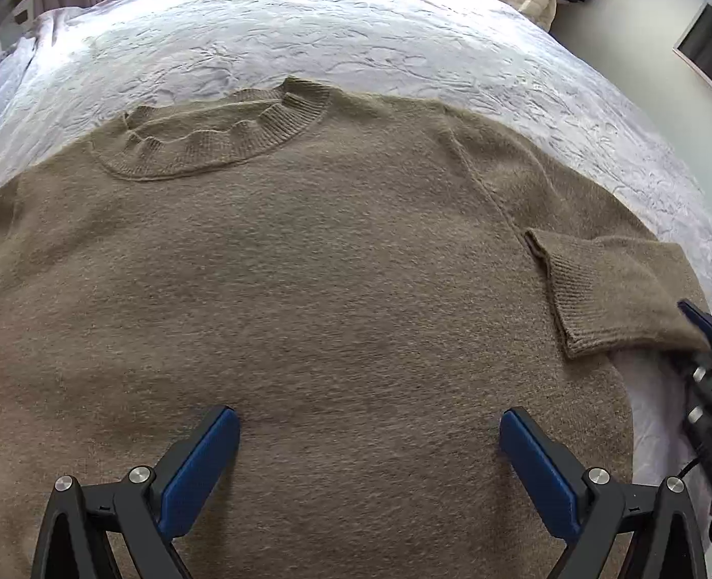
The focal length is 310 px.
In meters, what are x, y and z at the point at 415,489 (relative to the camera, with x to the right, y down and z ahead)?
(0.021, 0.070, 0.093)

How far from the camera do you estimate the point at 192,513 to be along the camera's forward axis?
0.201ft

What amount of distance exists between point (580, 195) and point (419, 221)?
14.2 cm

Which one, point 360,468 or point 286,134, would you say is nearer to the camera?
point 360,468

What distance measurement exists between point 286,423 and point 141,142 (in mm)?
191

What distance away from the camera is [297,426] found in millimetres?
103

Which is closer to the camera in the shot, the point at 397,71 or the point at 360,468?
the point at 360,468

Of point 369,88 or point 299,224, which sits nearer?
point 299,224

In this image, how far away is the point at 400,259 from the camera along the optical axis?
5.39 inches

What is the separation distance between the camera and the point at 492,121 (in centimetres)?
19.3

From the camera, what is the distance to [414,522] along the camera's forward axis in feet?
0.284

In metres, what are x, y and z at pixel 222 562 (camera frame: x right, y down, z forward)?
(-0.050, 0.095, 0.072)

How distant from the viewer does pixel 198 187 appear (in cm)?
14.4

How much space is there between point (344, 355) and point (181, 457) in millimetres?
69

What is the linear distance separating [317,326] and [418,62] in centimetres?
26.9

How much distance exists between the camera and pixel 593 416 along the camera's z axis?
106 mm

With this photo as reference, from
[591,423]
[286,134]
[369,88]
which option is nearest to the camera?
[591,423]

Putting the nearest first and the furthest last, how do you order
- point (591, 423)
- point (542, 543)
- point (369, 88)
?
1. point (542, 543)
2. point (591, 423)
3. point (369, 88)

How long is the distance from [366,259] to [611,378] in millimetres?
138

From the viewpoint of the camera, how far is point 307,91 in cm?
18.3

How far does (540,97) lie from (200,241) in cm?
34.9

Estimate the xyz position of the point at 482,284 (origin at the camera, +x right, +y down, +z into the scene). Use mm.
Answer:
(57, -3, 136)

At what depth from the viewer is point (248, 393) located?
106mm
